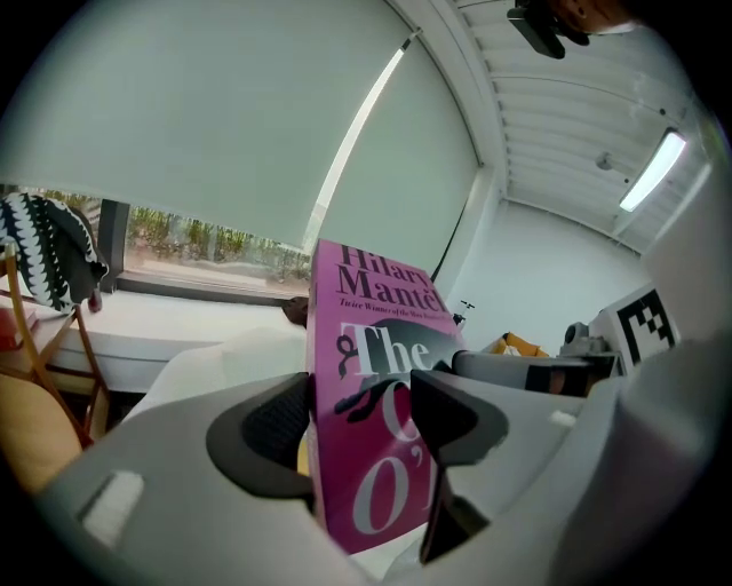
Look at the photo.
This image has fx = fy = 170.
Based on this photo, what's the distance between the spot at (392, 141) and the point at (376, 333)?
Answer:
Straight line: 1.15 m.
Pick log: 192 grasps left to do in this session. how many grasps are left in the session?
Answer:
There are 192 grasps left.
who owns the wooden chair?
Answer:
Can't tell who owns the chair from a photo.
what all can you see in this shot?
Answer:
A pink book between dark gripper fingers, window blinds, a wooden chair with a patterned cloth on it, and a lit ceiling light.
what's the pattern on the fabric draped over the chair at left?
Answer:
black and white zigzag-like stripes
